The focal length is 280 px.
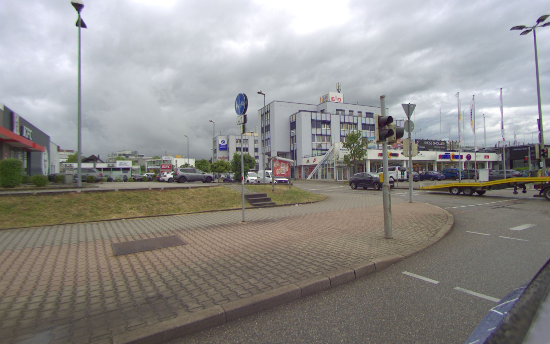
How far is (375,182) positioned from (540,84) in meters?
12.0

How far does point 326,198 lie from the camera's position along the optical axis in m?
14.1

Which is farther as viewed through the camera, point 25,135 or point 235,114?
point 25,135

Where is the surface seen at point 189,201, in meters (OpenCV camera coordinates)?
(-2.95, 1.14, 10.23)

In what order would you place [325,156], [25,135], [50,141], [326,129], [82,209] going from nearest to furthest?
[82,209] < [25,135] < [50,141] < [325,156] < [326,129]

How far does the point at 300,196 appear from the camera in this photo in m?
13.3

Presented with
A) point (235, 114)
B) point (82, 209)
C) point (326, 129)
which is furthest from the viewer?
point (326, 129)

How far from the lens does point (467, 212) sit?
34.0ft

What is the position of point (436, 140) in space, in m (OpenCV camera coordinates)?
(27.99, -4.55, 48.19)

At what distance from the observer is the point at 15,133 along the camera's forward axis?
22.8m

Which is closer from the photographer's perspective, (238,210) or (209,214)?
(209,214)

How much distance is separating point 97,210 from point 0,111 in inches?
746

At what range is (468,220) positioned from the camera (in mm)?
8550

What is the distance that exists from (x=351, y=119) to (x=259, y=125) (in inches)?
856

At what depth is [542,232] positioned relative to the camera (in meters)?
6.86

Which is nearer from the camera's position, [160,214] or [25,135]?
[160,214]

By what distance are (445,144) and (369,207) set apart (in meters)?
46.2

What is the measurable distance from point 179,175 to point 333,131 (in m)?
40.5

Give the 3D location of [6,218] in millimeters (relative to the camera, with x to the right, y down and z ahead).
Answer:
(-7069, 1278, 7598)

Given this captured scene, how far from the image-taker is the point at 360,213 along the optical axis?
368 inches

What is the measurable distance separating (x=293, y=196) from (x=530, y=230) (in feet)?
26.3

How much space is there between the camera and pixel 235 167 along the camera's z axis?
88.4 ft

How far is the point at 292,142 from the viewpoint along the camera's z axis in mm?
63484
